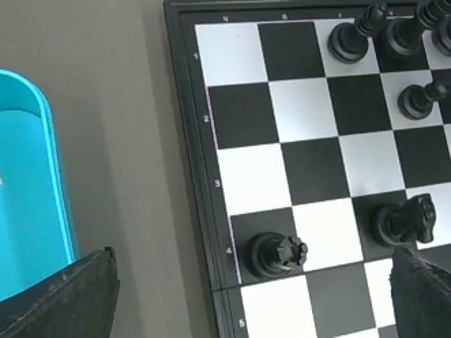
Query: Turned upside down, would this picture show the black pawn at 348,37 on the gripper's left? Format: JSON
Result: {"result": "yes"}
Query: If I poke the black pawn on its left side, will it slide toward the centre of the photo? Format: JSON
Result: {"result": "no"}
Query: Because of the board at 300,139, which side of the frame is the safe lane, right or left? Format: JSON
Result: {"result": "left"}
